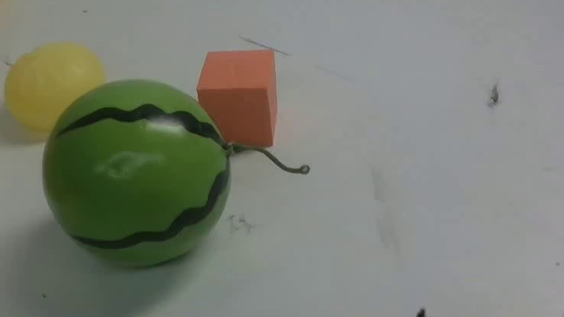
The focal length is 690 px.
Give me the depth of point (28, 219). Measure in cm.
32.7
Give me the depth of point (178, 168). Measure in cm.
26.0
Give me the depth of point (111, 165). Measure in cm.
25.1
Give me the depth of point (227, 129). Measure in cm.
34.7
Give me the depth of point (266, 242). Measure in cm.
30.6
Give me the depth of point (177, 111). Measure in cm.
26.7
